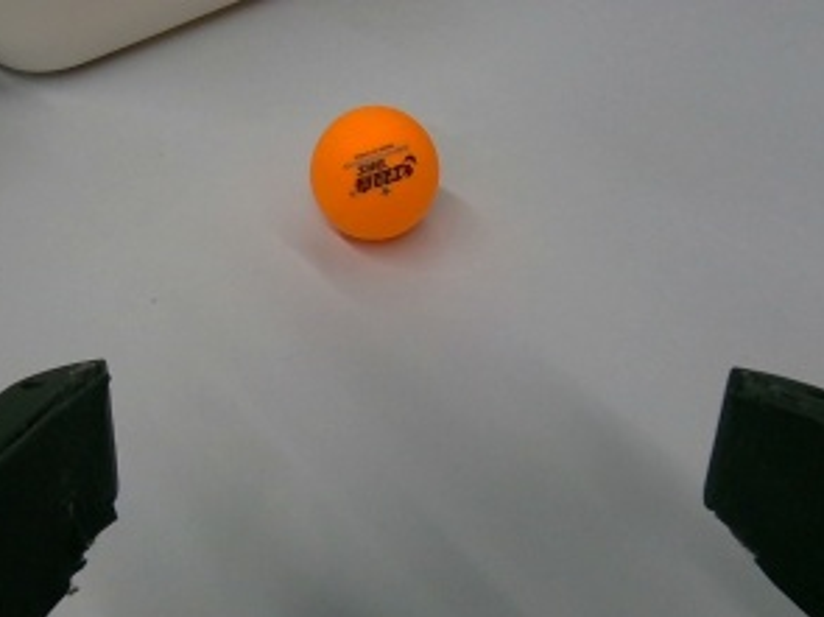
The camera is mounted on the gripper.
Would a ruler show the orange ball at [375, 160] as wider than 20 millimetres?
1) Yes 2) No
1) Yes

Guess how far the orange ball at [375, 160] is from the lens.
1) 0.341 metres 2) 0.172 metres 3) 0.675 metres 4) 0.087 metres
2) 0.172 metres

